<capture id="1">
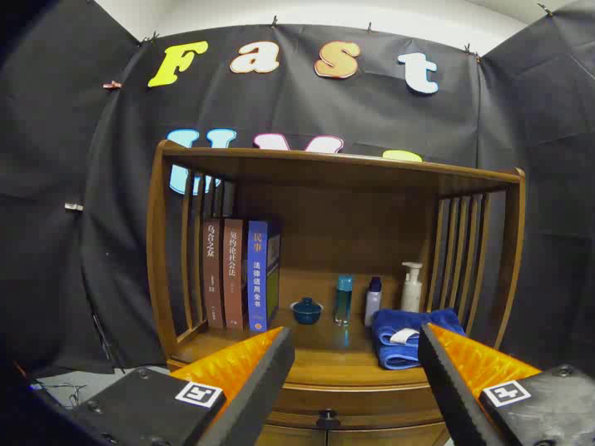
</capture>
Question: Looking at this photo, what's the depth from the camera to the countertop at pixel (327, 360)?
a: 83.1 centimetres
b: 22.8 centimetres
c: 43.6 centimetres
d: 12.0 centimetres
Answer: c

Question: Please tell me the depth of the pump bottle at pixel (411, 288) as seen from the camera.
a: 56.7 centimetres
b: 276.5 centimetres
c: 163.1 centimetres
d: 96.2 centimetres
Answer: a

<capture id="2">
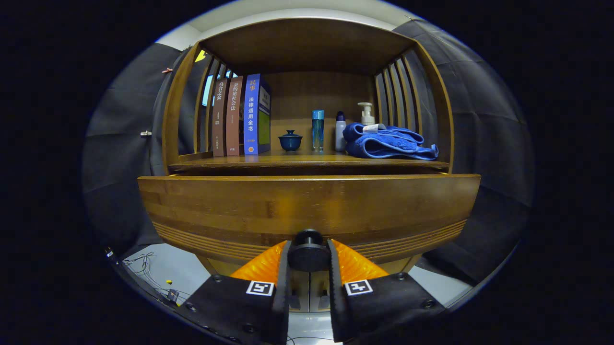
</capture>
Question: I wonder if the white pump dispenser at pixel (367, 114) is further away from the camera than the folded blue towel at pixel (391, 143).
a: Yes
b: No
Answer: a

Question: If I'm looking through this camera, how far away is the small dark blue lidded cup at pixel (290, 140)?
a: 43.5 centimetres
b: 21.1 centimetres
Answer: a

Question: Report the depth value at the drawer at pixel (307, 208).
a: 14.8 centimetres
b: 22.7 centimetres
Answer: a

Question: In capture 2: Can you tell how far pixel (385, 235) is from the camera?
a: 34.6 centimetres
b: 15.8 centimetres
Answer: b

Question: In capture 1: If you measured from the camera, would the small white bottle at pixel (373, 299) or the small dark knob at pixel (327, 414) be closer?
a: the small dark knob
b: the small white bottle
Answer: a

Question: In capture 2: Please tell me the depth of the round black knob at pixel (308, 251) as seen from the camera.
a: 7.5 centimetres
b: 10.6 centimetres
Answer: b

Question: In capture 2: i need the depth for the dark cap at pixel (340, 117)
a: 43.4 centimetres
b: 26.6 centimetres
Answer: a

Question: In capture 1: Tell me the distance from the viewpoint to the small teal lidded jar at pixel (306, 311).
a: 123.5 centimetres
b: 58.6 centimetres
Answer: b

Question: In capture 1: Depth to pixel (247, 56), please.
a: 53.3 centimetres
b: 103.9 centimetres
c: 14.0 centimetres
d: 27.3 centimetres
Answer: b

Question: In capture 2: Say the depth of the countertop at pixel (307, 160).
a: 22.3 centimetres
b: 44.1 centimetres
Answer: a

